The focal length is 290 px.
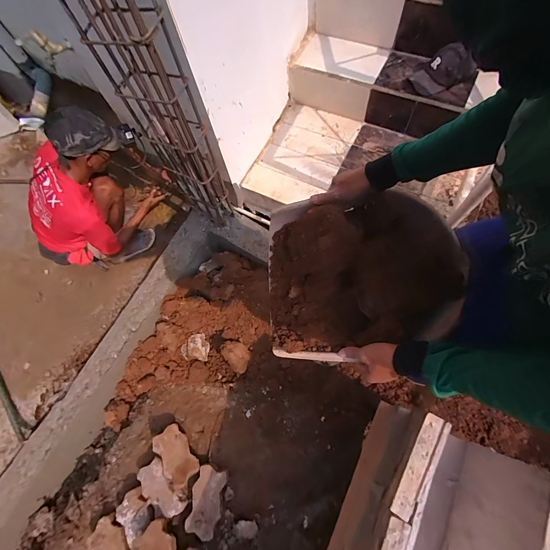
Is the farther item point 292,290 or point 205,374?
point 205,374

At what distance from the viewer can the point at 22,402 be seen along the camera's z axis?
135.1 cm

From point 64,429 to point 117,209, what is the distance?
1012 mm

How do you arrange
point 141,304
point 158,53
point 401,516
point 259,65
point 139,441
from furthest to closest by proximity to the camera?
point 259,65
point 141,304
point 139,441
point 158,53
point 401,516

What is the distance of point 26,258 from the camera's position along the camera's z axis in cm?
166.2

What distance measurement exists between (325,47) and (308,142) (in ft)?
1.402

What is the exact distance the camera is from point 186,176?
47.92 inches

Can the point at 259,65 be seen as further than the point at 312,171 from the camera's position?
Yes

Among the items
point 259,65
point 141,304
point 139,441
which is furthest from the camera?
point 259,65

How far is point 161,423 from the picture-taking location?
50.48 inches

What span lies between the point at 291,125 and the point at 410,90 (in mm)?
573

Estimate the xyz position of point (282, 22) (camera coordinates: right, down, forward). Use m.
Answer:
(0.041, -1.329, 1.513)

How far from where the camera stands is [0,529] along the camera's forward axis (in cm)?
115.3

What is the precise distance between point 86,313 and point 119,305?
0.193 metres

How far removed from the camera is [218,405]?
1271 millimetres

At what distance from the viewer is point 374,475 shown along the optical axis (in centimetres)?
81.3

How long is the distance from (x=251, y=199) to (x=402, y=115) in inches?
32.47

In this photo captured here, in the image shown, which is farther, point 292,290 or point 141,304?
point 141,304

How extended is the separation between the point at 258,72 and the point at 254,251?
102.8 centimetres

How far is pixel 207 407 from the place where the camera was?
4.202 ft

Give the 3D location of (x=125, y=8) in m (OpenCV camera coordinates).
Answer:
(-0.386, -0.690, 0.746)

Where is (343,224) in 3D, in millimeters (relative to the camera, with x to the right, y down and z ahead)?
(136, -101, 573)

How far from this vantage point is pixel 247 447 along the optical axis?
3.861 ft
